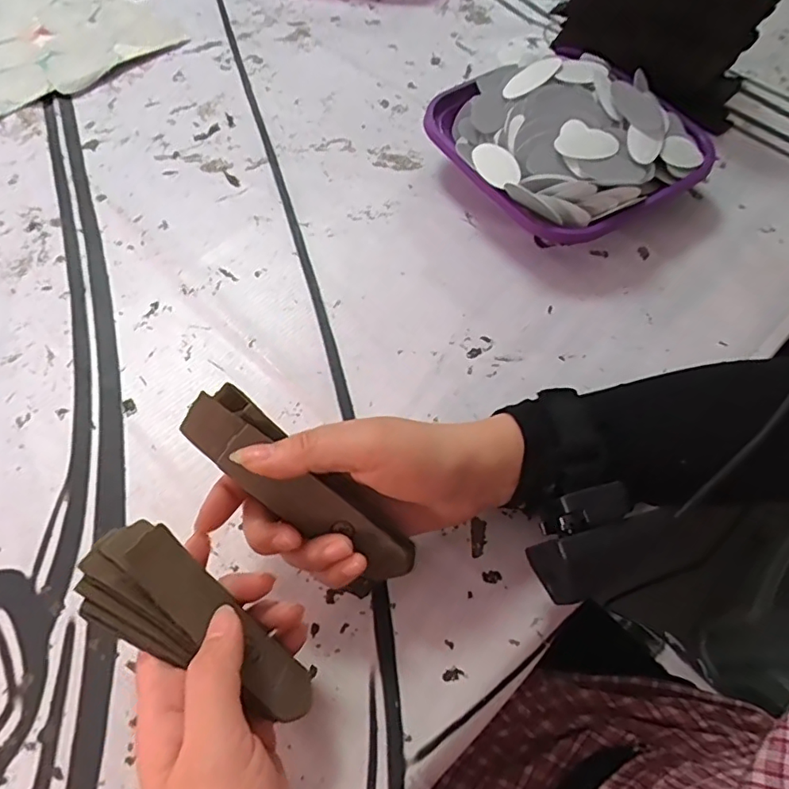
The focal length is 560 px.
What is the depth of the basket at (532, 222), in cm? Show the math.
Edge pixels: (423, 120), (712, 168)
True size ≈ 23.2 cm
Size in the image = sqrt((712 - 423)^2 + (168 - 120)^2) = 293 px
Distance = focal length * true size / size in the image = 560 * 23.2 / 293 = 44.3 cm
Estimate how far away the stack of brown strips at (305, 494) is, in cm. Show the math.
Edge pixels: (192, 402), (407, 573)
True size ≈ 13.0 cm
Size in the image = sqrt((407 - 192)^2 + (573 - 402)^2) = 275 px
Distance = focal length * true size / size in the image = 560 * 13.0 / 275 = 26.5 cm
